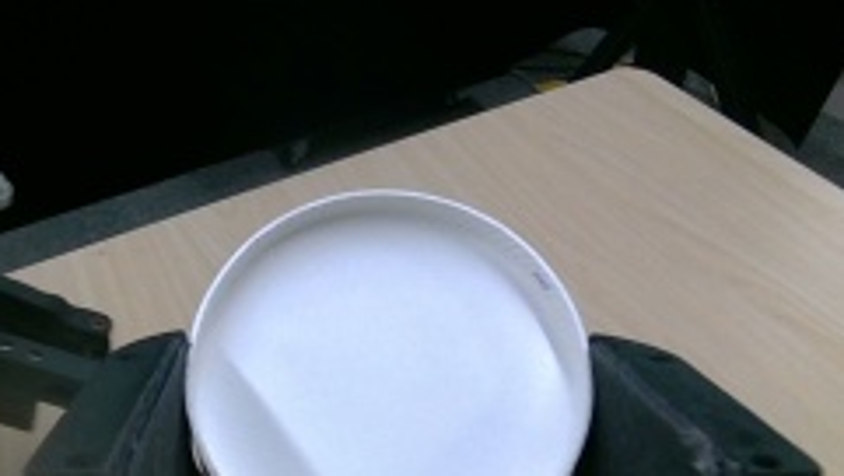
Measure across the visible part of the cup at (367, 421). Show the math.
Actual span ≈ 4.6 cm
Edges: (194, 451), (588, 385)
Span in pixels = √((588 - 194)² + (451 - 385)²) = 399 px
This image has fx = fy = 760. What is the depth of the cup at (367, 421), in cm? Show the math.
Depth = focal length × actual span / span in pixels = 760 × 4.6 / 399 = 8.8 cm
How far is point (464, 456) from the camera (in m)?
0.086
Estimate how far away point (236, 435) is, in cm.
8.7
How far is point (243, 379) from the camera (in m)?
0.090
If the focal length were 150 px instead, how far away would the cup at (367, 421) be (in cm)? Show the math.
Depth = focal length × actual span / span in pixels = 150 × 4.6 / 399 = 1.7 cm
